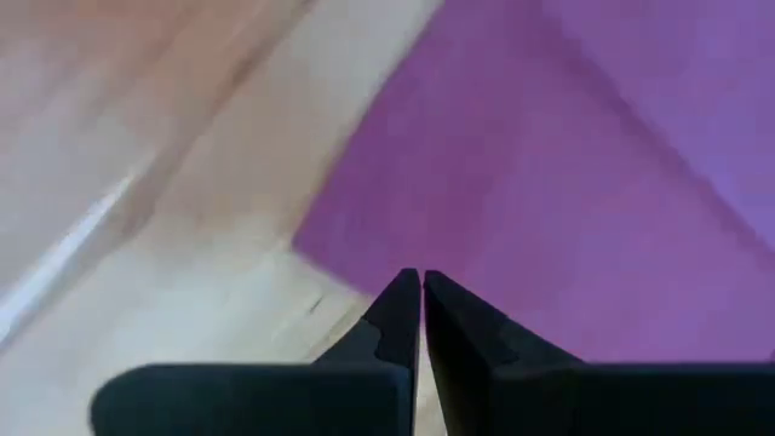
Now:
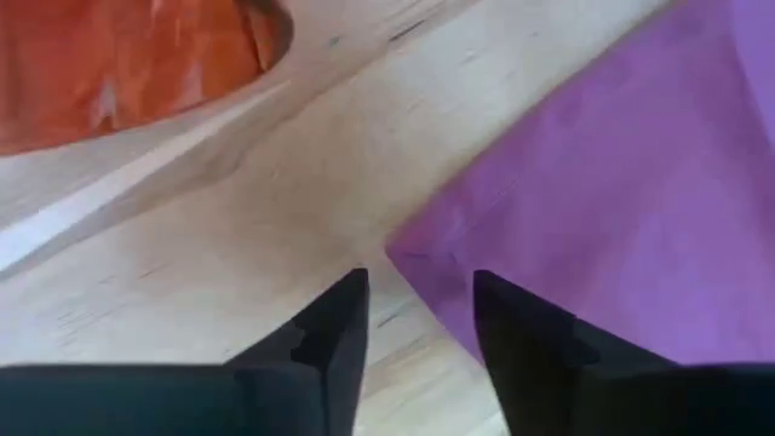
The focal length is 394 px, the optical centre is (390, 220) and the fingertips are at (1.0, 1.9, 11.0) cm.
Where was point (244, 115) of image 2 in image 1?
[142, 173]
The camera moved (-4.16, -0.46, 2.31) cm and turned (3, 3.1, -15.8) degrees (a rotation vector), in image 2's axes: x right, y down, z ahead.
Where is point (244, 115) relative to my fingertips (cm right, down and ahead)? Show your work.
In image 1: (142, 173)
Lens distortion: small
Corrected for the turn = (142, 173) rotated by (-3, -3.1, 15.8) degrees = (134, 122)
Shift in x = 134 - 244 = -110 px
Pixels from centre = 134 - 390 = -256 px
Depth = (focal length * move right - pixels from centre * move ahead) / shift = (394 * (-4.16) - (-256) * 2.31) / (-110) = (-1639.04 - (-591.36)) / (-110) = -1047.68 / (-110) = 9.5 cm
Right of the camera = (x - centre x) * depth / focal length = (244 - 390) * 9.5 / 394 = -3.5 cm
Down from the camera = (y - centre y) * depth / focal length = (115 - 220) * 9.5 / 394 = -2.5 cm
From the fingertips = (right, down, depth) - fingertips = (-3.5, -2.5, 9.5) - (1.0, 1.9, 11.0) = (-4.5, -4.4, -1.5) cm
Would the fingertips close on that exact spot? no
